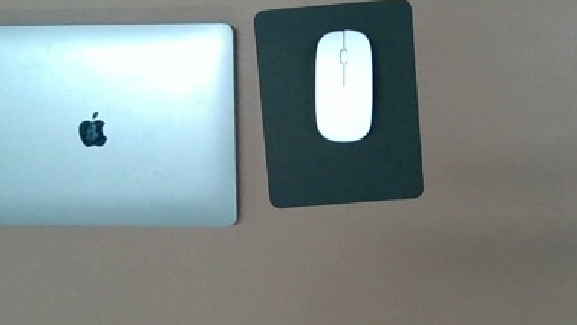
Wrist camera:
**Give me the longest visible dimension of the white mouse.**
11.3 centimeters

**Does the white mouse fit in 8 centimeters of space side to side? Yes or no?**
Yes

